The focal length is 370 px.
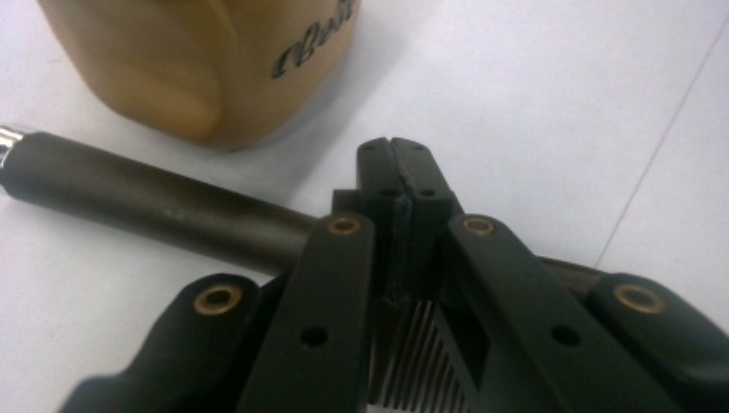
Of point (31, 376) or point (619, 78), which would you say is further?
point (619, 78)

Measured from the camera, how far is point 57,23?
0.246 feet

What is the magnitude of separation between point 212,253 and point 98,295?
36 mm

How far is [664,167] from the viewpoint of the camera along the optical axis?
132mm

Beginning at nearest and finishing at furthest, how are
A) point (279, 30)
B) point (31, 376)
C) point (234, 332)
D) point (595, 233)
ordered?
point (234, 332) < point (279, 30) < point (31, 376) < point (595, 233)

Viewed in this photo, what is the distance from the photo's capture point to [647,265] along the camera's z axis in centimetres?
12.4

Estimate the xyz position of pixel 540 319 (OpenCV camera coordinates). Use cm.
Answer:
(2.6, 1.7, 5.5)

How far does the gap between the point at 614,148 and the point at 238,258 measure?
13.1 centimetres

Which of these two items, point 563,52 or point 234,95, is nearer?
point 234,95

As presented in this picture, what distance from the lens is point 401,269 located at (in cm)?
8.5

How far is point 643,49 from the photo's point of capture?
0.142 m

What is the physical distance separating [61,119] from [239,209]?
0.215ft

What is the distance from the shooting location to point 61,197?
0.093 metres

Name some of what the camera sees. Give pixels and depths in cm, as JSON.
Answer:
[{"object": "dark cylindrical handle", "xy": [157, 207], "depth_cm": 9.4}]

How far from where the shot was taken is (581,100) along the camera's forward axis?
0.438 feet

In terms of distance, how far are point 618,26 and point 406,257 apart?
0.436 ft

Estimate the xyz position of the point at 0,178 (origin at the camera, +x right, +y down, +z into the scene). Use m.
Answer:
(-0.089, -0.007, 0.091)

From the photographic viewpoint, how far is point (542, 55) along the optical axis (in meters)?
0.135
